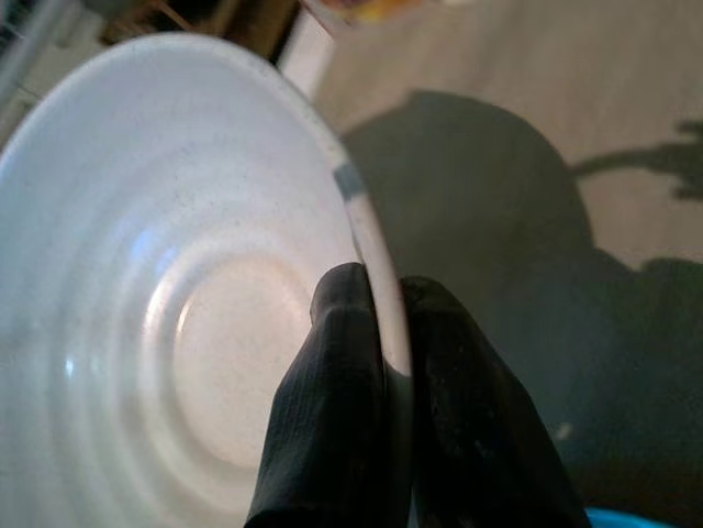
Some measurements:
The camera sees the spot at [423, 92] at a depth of 21.1 cm.
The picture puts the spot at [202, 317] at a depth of 15.5 cm.
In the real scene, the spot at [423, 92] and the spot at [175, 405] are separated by 17.1 cm, point to point.
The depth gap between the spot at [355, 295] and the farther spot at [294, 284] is 5.9 cm.
